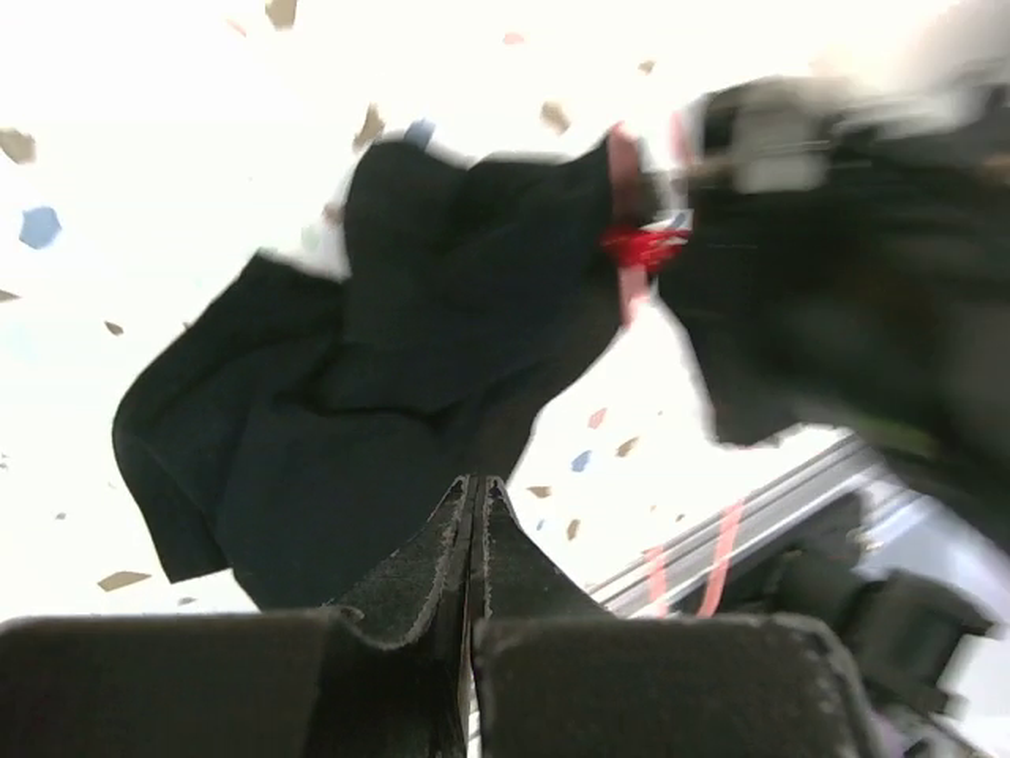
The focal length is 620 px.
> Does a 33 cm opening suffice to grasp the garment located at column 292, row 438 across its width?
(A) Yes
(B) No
(A)
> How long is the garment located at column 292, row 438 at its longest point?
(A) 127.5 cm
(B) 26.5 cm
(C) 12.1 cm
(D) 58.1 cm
(B)
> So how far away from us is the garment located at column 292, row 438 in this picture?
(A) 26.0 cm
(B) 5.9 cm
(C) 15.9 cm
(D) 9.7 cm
(A)
